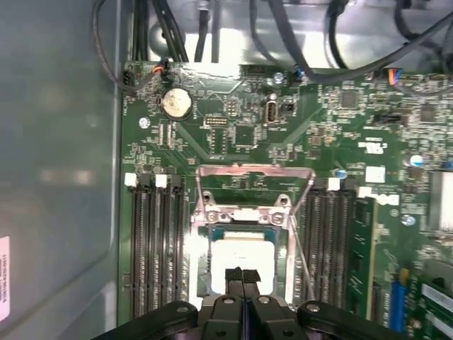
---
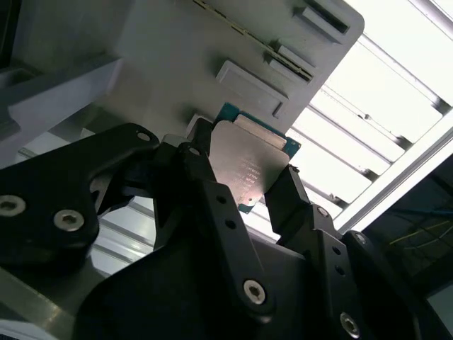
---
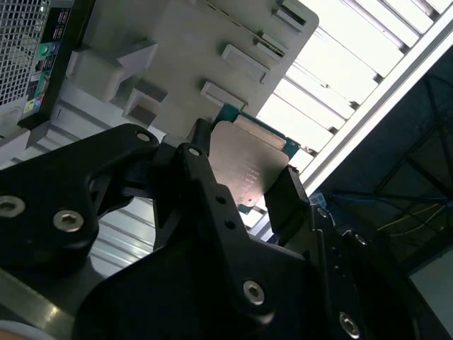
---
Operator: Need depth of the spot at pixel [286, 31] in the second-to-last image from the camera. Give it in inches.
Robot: 7.9 in
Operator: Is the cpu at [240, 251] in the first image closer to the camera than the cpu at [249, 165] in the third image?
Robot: no
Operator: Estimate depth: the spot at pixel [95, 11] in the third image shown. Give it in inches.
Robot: 11.7 in
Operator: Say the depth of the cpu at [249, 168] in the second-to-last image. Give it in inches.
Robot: 5.6 in
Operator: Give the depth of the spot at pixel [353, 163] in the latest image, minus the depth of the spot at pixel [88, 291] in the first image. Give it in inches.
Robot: 42.3 in
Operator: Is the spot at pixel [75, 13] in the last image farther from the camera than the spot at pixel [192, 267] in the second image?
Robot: yes
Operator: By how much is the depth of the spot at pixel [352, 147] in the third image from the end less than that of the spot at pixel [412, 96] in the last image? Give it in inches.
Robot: 35.3 in
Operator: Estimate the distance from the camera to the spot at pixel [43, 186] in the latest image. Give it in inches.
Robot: 2.6 in
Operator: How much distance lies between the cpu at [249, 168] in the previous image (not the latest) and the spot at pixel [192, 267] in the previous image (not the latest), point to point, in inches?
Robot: 3.1 in
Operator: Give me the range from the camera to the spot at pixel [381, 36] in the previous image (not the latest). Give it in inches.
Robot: 8.1 in
